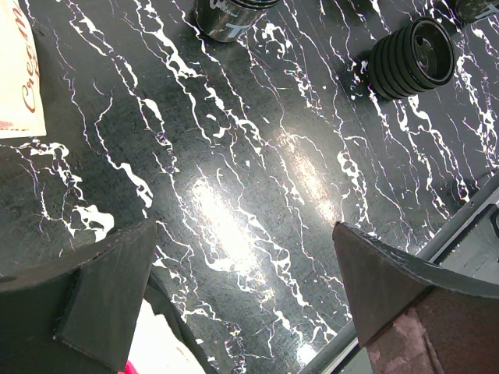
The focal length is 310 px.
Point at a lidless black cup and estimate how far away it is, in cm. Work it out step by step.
Pixel: (413, 60)
Endpoints: (400, 29), (420, 91)
Size in pixels = sqrt((420 - 400)**2 + (91 - 29)**2) = 65 px
Actual size ~ 8.3 cm
Depth = focal length * actual size / size in pixels = 310 * 8.3 / 65 = 39.6 cm
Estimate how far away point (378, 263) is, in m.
0.101
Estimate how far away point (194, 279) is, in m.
0.335
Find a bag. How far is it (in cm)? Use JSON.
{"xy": [21, 111], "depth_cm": 22.7}
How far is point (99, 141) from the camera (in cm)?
30.5
